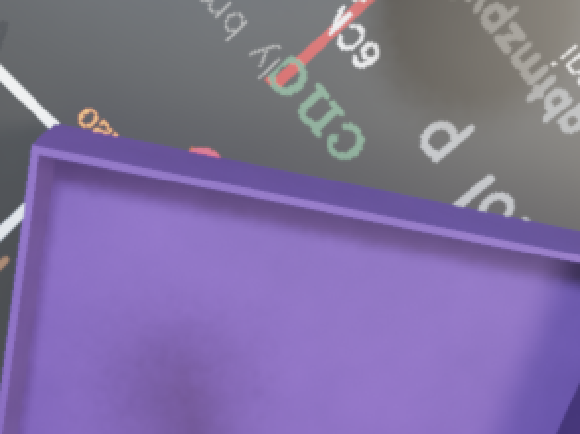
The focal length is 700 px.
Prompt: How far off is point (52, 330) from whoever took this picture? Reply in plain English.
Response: It's roughly 0.280 m from the lens.

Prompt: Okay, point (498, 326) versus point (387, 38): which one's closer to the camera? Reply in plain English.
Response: Point (387, 38) is nearer.

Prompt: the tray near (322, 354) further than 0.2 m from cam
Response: Yes.

